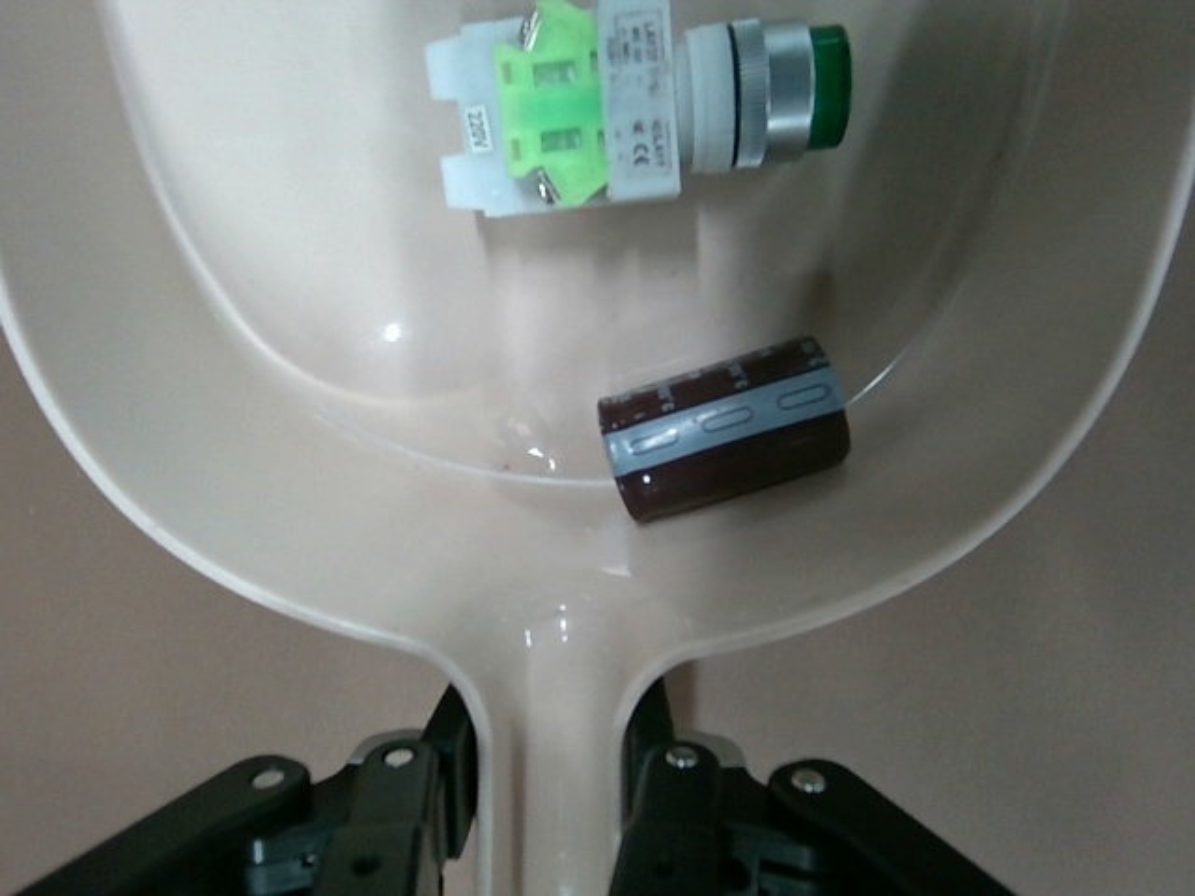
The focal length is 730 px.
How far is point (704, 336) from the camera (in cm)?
19.2
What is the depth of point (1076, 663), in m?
0.19
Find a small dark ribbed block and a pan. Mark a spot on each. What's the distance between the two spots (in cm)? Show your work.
Small dark ribbed block: at (727, 426), depth ≈ 17.5 cm
Pan: at (245, 355), depth ≈ 18.3 cm
Difference in the image plane ≈ 12.2 cm
Depth difference = 18.3 - 17.5 = 0.8 cm
Straight-line distance = √(difference in the image plane² + depth difference²) = √(12.2² + 0.8²) = 12.2 cm
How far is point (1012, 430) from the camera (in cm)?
15.0
